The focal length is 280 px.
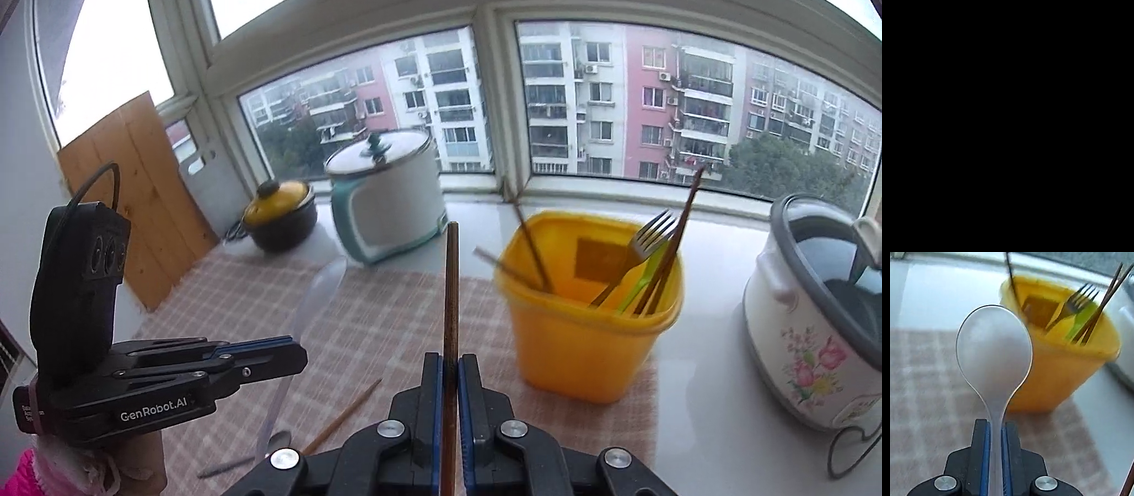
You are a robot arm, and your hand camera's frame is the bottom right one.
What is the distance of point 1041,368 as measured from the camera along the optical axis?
0.937 ft

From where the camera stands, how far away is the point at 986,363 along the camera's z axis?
130 millimetres

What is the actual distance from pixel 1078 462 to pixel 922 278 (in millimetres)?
405

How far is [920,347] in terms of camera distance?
0.366 m

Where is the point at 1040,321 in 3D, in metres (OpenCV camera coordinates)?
(0.039, -0.071, 0.375)

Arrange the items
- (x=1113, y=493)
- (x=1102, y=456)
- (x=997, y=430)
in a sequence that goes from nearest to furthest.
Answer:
(x=997, y=430) < (x=1113, y=493) < (x=1102, y=456)

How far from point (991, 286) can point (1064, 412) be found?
29.5 centimetres

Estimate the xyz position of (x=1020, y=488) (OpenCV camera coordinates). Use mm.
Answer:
(3, 35, 80)

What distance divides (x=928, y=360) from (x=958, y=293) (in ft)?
0.580

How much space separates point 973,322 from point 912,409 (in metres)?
0.207

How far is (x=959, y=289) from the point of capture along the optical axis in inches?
19.34

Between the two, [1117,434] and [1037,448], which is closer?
[1037,448]

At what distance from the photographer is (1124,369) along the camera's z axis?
48.4 centimetres

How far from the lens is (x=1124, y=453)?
1.324ft

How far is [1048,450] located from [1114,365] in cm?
23.8

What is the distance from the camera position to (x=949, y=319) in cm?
42.9

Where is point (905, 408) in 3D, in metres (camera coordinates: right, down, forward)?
(-0.122, 0.041, 0.301)

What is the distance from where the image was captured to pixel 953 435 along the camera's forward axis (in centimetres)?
30.8

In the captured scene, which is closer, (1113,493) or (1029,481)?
(1029,481)

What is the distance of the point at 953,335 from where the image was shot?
408 mm

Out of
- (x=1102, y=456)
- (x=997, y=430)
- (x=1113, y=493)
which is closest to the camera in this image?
(x=997, y=430)

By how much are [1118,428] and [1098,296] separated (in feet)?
1.475

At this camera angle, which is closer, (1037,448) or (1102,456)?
(1037,448)
